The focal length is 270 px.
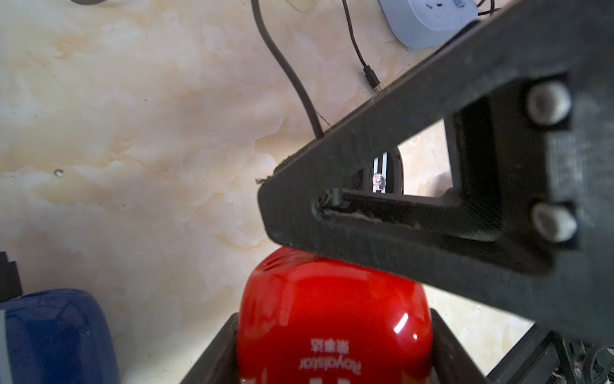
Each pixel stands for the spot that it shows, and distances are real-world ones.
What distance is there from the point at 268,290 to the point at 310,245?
0.015 metres

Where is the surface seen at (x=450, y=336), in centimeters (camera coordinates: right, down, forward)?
(4.2, 3.9, 7.8)

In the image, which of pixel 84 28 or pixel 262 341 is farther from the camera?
pixel 84 28

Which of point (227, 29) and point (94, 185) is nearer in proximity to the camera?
point (94, 185)

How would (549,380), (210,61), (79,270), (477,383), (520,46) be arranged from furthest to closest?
1. (549,380)
2. (210,61)
3. (79,270)
4. (477,383)
5. (520,46)

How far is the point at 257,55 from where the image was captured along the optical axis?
0.190m

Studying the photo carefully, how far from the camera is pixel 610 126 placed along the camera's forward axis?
3.9cm

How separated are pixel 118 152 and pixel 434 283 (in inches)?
6.42

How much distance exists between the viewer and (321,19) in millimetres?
214

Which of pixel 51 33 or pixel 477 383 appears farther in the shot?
pixel 51 33

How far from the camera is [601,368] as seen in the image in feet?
0.857

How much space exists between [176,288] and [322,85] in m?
0.157

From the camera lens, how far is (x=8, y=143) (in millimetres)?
138

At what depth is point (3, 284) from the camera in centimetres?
11.9

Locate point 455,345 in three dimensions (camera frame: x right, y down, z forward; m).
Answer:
(0.041, 0.039, 0.075)

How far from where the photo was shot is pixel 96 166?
0.489 ft

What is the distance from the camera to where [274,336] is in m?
0.068

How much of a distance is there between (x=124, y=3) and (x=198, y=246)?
0.140 metres

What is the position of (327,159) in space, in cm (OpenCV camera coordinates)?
(0.5, -0.7, 6.2)

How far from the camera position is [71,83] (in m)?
0.149

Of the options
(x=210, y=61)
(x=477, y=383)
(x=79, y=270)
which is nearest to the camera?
(x=477, y=383)

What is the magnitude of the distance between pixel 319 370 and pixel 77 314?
11.5cm
